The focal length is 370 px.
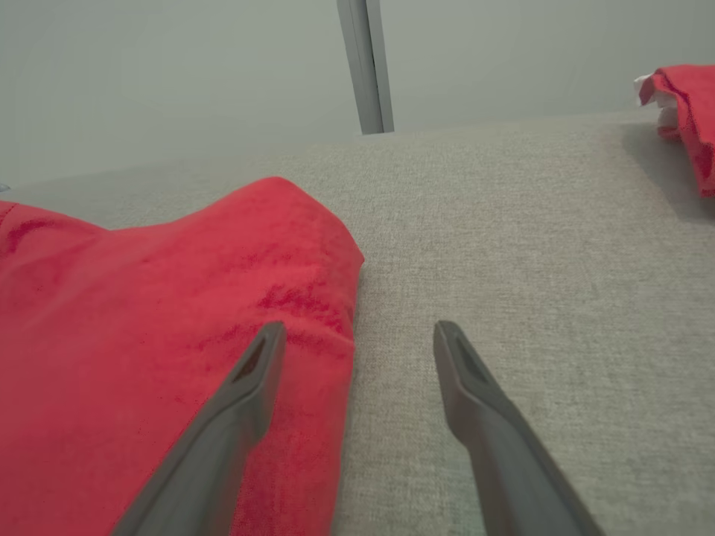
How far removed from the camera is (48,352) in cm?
11.9

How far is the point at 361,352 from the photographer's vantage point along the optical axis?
145mm

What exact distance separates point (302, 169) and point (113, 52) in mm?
593

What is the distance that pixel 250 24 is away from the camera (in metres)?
0.577

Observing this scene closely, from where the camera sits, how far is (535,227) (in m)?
0.186

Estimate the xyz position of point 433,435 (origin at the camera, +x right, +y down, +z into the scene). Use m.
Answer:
(0.025, 0.055, 0.116)

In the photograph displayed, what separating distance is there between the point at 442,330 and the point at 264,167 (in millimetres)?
251

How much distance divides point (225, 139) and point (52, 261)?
0.615 meters

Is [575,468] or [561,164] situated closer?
[575,468]

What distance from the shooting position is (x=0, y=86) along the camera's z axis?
73.1 centimetres

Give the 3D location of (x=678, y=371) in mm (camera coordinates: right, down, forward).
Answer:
(107, 34, 118)

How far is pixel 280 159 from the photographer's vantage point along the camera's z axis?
319 mm

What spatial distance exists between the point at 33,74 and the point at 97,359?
89.2 cm

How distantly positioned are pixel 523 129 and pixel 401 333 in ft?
0.720

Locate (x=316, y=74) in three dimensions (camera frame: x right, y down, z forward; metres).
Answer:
(-0.065, -0.306, 0.606)

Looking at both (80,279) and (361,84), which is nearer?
(80,279)

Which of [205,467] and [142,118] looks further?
[142,118]

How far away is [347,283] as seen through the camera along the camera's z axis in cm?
14.2

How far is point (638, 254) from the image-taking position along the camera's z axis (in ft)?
0.526

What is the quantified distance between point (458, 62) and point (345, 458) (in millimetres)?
564

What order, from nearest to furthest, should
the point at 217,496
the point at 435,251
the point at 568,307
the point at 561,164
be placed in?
the point at 217,496, the point at 568,307, the point at 435,251, the point at 561,164

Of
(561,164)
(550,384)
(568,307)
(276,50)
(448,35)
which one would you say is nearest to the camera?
(550,384)

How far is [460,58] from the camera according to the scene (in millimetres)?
532
